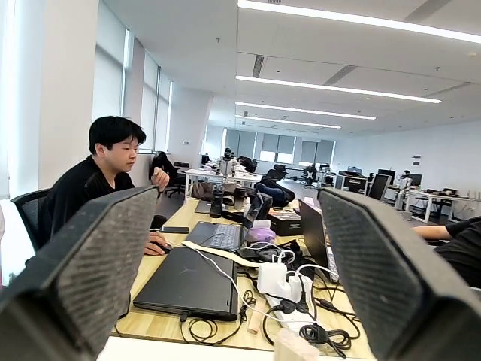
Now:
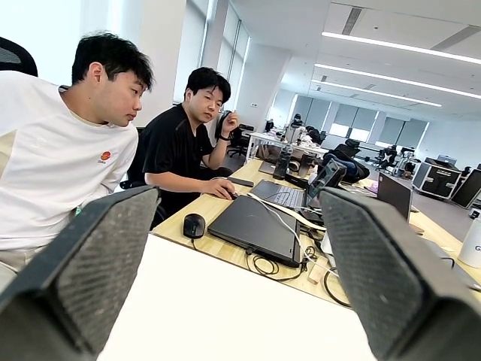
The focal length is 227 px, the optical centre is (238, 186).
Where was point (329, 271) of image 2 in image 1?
[266, 315]
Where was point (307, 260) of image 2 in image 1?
[245, 308]
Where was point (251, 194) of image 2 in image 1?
[186, 242]
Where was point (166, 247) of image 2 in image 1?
hidden
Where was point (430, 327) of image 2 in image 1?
on the gripper
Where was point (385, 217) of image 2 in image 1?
on the gripper
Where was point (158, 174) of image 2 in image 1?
hidden
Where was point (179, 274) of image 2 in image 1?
out of view
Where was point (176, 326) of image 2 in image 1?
out of view
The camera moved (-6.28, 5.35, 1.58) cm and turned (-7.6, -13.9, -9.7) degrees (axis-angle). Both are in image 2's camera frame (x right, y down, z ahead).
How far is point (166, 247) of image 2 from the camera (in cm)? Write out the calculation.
Same point in image 1: hidden, so can't triangulate
Estimated depth ≈ 55.0 cm
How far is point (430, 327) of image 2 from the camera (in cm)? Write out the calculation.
Same point in image 1: it moves with the camera, so can't triangulate
Estimated depth ≈ 4.7 cm
